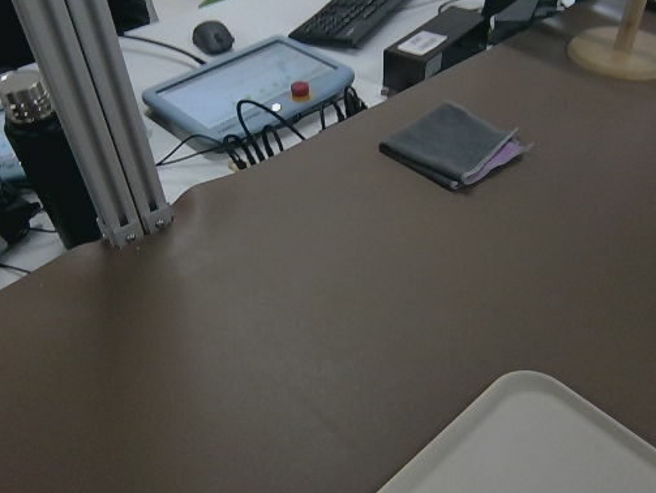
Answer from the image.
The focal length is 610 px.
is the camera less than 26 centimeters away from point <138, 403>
No
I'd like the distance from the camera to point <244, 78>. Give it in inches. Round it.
About 40 inches
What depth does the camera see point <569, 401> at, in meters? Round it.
About 0.45 meters
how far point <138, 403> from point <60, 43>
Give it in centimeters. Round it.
About 28 centimeters
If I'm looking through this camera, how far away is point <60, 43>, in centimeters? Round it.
About 46 centimeters
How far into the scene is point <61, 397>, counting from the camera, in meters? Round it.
About 0.48 meters
